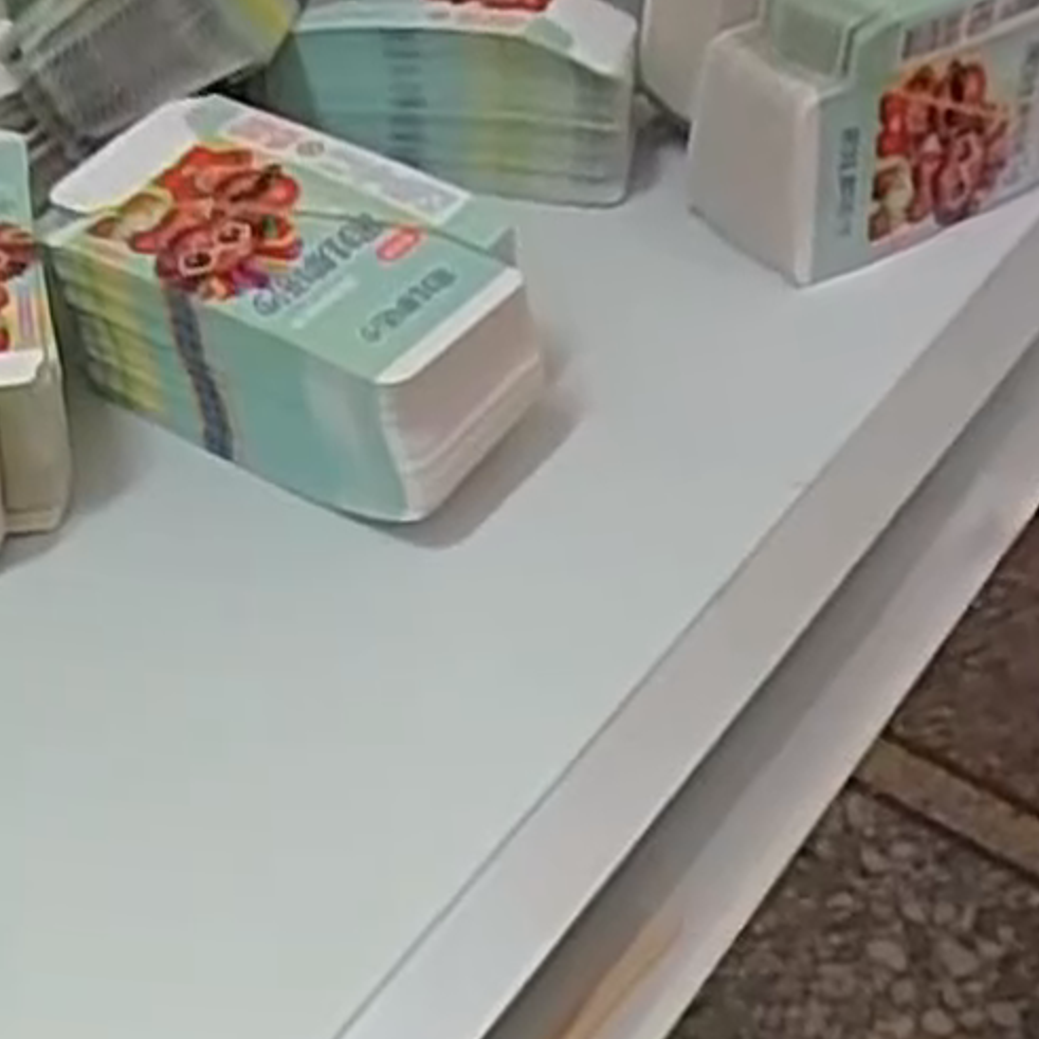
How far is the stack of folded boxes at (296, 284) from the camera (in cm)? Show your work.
Edge pixels: (50, 192), (530, 407)
Actual size ≈ 15.5 cm
Size in pixels = sqrt((530 - 50)^2 + (407 - 192)^2) = 526 px
Focal length ≈ 1620 px
Distance from the camera = focal length * actual size / size in pixels = 1620 * 15.5 / 526 = 47.7 cm
